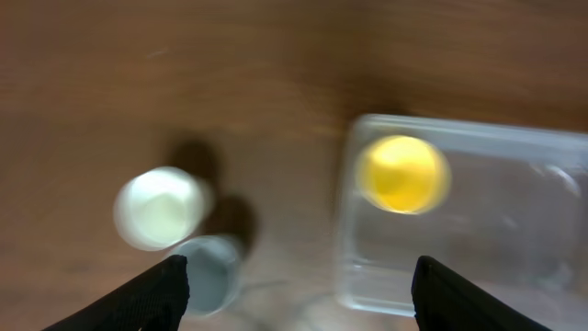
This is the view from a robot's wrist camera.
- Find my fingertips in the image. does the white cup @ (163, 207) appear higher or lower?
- higher
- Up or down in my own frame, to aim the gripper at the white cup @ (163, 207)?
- down
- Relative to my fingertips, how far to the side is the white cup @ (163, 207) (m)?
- left 0.151 metres
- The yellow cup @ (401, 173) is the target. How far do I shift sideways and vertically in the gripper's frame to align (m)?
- right 0.105 metres, then down 0.063 metres
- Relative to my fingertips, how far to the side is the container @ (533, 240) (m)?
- right 0.299 metres
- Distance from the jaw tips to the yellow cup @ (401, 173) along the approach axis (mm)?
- 196 millimetres
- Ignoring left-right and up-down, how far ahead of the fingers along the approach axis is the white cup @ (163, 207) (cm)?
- 21.2 centimetres
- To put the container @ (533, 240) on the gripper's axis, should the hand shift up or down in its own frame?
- down
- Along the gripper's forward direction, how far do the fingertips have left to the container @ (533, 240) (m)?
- 0.226 metres
